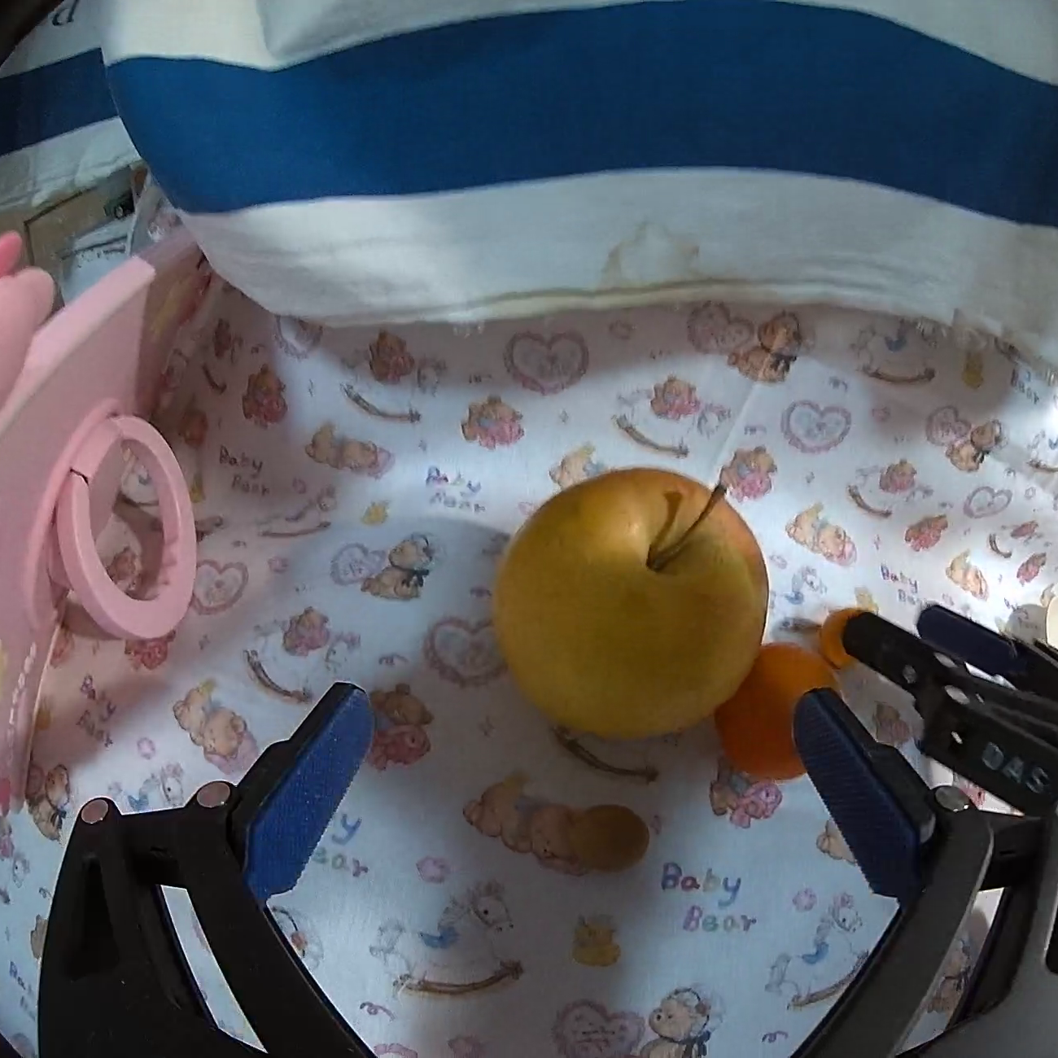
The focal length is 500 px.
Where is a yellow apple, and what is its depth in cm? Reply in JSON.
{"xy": [620, 648], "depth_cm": 12.7}
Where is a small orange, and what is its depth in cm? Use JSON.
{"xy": [755, 721], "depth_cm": 14.8}
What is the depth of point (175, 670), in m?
0.158
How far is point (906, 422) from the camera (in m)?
0.204
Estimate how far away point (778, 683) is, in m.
0.150
